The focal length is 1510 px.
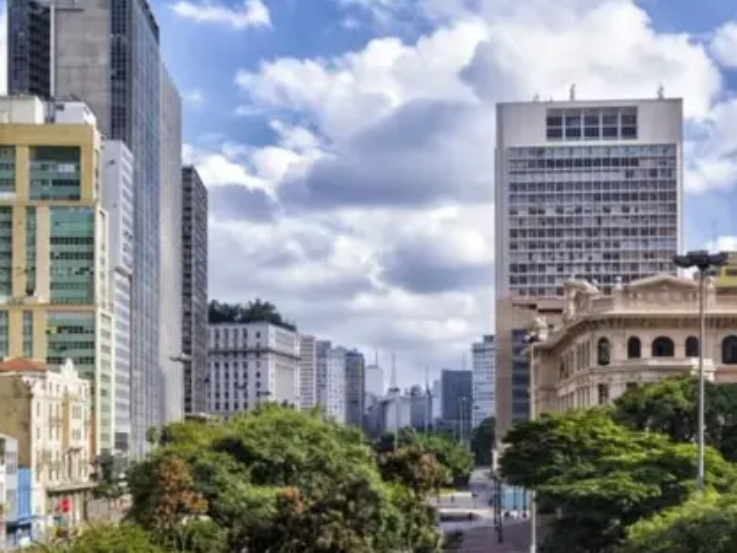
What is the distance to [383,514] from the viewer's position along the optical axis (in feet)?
211

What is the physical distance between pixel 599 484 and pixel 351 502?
12.5 m

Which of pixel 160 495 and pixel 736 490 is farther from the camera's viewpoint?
pixel 160 495

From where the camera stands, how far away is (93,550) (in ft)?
127

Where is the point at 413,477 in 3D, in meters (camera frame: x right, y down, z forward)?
(2.07, 9.23, 69.15)

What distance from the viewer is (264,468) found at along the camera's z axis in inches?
2966

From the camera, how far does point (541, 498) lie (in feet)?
224

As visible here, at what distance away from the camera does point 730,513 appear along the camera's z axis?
28.1 metres

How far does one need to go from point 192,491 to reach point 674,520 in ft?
138

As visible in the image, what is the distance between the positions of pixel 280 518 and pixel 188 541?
15263 mm

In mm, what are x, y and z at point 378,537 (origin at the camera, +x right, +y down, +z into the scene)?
(410, 10945, 63154)

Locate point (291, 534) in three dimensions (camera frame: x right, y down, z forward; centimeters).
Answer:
(-255, 854, 5005)

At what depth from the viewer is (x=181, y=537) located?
62695 millimetres

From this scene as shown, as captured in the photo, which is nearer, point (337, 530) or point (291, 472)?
point (337, 530)

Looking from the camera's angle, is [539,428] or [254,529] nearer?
[254,529]

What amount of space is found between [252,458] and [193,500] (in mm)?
9154

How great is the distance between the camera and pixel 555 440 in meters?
71.7

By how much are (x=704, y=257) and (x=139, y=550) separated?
1630cm

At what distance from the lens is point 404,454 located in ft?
236

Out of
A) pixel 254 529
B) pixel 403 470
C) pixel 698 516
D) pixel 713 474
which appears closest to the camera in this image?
pixel 698 516

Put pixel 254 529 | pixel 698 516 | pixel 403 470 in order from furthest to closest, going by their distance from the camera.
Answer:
1. pixel 403 470
2. pixel 254 529
3. pixel 698 516

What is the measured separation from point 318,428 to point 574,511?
2009 cm

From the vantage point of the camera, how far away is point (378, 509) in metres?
63.1
